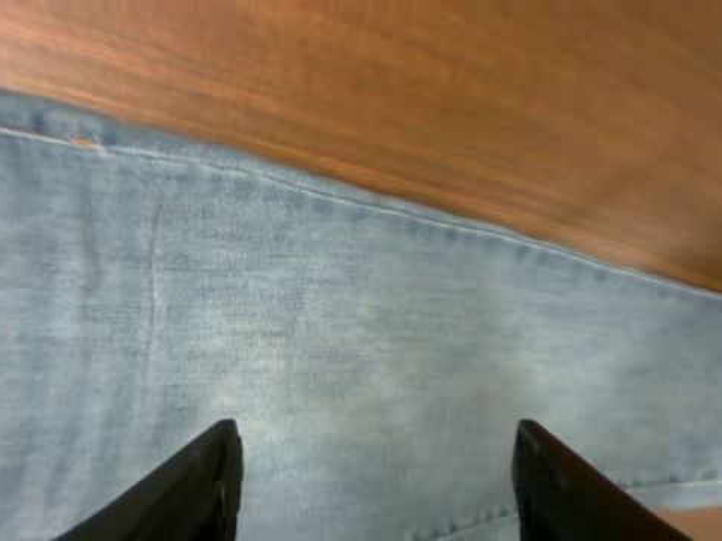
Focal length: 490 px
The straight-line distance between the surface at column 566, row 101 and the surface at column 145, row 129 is 23.4cm.
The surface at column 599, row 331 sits 31.7cm from the camera.
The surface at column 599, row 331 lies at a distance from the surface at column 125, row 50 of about 31.2cm.
